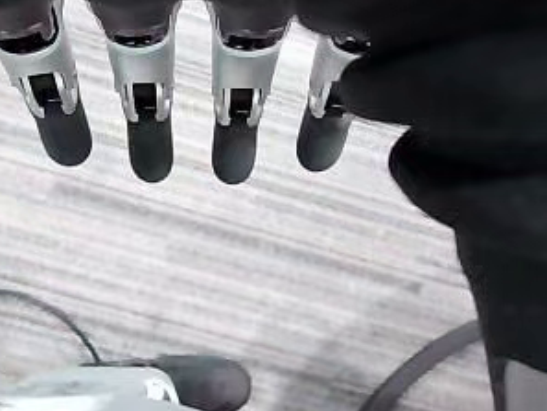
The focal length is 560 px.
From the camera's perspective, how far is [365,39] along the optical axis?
7.6cm

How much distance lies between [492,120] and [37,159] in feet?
2.050

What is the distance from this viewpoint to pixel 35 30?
129 millimetres

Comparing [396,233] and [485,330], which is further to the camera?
[396,233]

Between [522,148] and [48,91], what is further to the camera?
[48,91]

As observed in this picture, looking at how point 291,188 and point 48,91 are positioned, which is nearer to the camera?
point 48,91

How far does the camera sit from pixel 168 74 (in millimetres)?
170

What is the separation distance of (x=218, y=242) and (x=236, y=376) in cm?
15.3

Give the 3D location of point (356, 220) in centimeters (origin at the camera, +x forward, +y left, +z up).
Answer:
(67.2, -9.5, -2.0)

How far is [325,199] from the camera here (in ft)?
2.203

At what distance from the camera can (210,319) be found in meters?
0.601

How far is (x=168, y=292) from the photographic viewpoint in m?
0.601

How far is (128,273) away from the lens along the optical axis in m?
0.597

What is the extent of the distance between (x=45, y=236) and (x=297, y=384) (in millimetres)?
323

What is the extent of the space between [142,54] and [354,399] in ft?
1.762

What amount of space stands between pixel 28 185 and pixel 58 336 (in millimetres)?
171

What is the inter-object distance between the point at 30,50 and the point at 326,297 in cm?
53.2

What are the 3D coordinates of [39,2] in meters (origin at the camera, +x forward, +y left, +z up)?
(0.107, 0.043, 0.037)

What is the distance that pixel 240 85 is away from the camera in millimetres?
173

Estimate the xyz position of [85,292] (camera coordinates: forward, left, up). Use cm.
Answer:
(58.2, 20.4, -9.2)

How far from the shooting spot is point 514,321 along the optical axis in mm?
72

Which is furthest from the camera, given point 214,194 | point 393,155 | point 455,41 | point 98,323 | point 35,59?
point 214,194

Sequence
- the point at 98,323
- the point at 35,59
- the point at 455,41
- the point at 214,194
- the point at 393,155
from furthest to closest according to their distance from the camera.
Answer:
the point at 214,194
the point at 98,323
the point at 35,59
the point at 393,155
the point at 455,41
